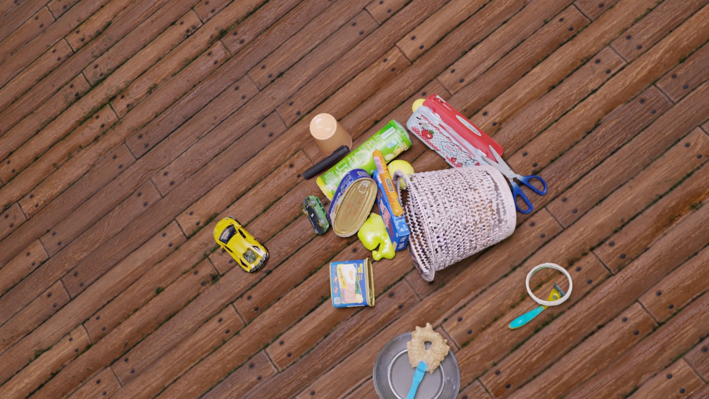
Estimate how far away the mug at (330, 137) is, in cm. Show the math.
Edges: (317, 114), (337, 149)
Physical span: about 8.8 cm
Span in pixels = sqrt((337 - 317)^2 + (149 - 114)^2) = 40 px
Focal length: about 510 px
Distance = focal length * physical span / span in pixels = 510 * 8.8 / 40 = 112.2 cm
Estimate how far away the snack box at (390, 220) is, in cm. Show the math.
Edges: (374, 170), (405, 247)
Physical span: about 17.4 cm
Span in pixels = sqrt((405 - 374)^2 + (247 - 170)^2) = 83 px
Distance = focal length * physical span / span in pixels = 510 * 17.4 / 83 = 106.9 cm
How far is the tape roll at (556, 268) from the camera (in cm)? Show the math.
Edges: (525, 284), (572, 284)
Physical span: about 9.4 cm
Span in pixels = 572 - 525 = 47 px
Distance = focal length * physical span / span in pixels = 510 * 9.4 / 47 = 102.0 cm
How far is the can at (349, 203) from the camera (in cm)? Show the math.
Edges: (366, 171), (336, 235)
Physical span: about 15.0 cm
Span in pixels = sqrt((366 - 336)^2 + (235 - 171)^2) = 71 px
Distance = focal length * physical span / span in pixels = 510 * 15.0 / 71 = 107.7 cm
